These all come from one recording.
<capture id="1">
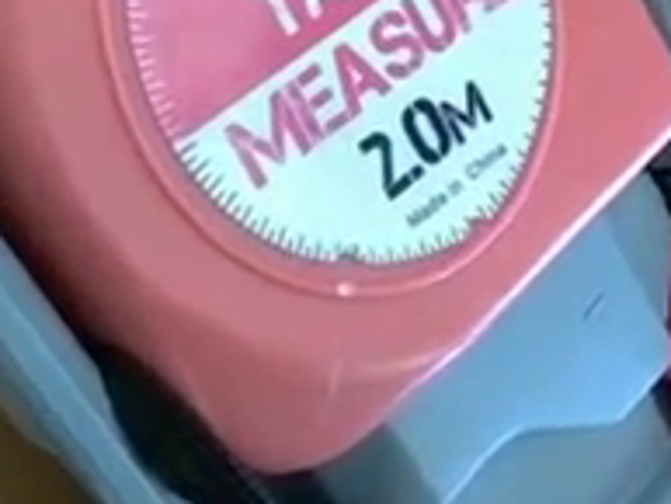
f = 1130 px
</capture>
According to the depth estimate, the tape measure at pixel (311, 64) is 3.4 in from the camera.
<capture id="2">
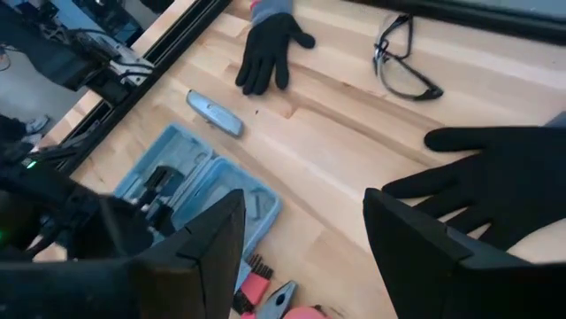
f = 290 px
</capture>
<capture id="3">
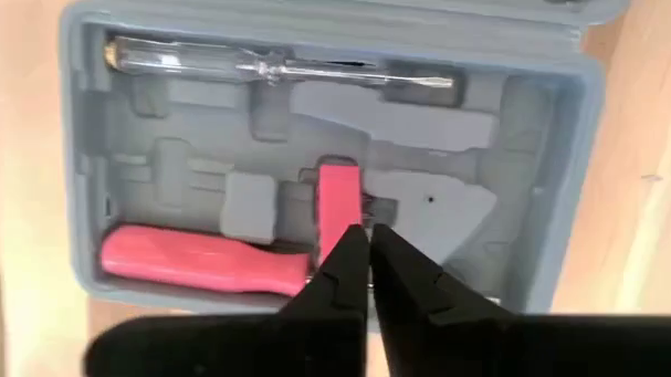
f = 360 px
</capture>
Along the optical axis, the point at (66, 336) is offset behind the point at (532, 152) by 1.3 in.
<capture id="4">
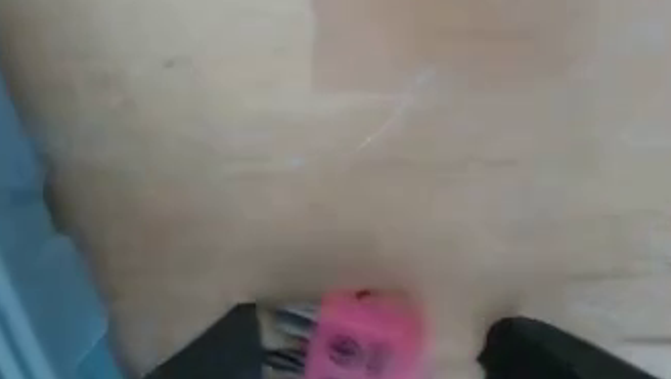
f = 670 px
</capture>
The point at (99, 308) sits 4.6 in from the camera.
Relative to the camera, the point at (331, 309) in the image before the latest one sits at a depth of 2.4 in.
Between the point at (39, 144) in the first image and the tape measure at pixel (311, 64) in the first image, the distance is 0.8 in.
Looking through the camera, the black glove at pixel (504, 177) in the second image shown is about 10.5 in away.
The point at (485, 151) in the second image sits 11.2 in from the camera.
